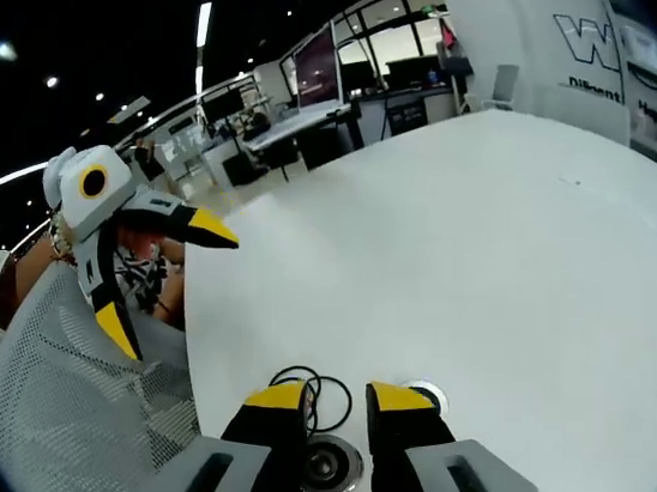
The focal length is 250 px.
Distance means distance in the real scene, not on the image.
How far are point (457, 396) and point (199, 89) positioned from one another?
5997mm

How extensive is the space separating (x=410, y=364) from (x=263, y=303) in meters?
0.166

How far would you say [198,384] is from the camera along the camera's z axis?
19.3cm

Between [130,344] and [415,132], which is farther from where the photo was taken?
[415,132]

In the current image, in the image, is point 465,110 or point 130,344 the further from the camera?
point 465,110

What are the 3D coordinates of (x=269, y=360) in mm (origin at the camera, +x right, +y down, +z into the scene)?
(-52, 99, 200)

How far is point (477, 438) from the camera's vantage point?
10.1cm

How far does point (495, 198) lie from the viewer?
0.957 feet

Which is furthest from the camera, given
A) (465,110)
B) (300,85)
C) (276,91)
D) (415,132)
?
(276,91)

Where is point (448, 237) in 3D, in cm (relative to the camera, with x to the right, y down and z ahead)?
(13.3, -1.0, 25.8)

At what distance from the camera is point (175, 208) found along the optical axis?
0.648 ft

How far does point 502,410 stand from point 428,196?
11.47 inches

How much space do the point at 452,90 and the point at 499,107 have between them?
1.868ft

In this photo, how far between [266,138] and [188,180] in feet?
15.848

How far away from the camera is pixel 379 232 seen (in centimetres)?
30.2

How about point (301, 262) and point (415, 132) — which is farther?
point (415, 132)

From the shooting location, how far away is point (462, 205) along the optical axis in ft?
0.983

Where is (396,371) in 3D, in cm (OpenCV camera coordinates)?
(4.8, 9.0, 16.1)

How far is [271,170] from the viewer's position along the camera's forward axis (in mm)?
3556

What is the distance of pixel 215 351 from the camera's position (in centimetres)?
22.4

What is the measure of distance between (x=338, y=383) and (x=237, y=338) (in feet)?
0.387

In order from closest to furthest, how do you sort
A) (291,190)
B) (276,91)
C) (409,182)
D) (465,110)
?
(409,182)
(291,190)
(465,110)
(276,91)

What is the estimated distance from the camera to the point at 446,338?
16.8 cm
